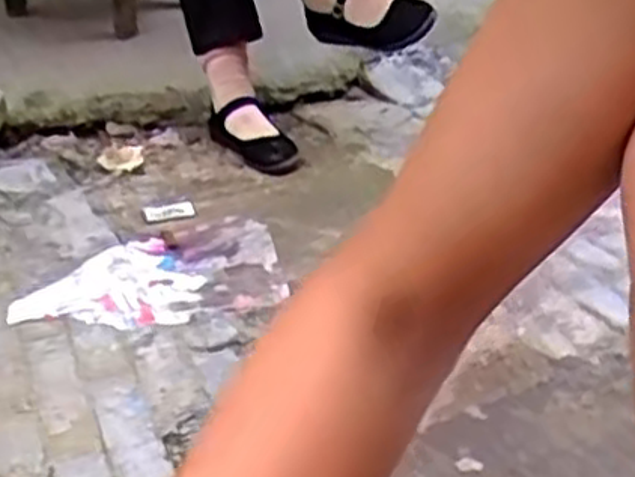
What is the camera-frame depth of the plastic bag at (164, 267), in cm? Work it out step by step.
Edges: (6, 312), (277, 256)
True span parallel to the image plane ≈ 34.0 cm
Span in the image = √((277 − 6)² + (312 − 256)²) = 277 px
Focal length ≈ 970 px
Distance = focal length × true span ÷ span in the image = 970 × 34.0 ÷ 277 = 119.1 cm
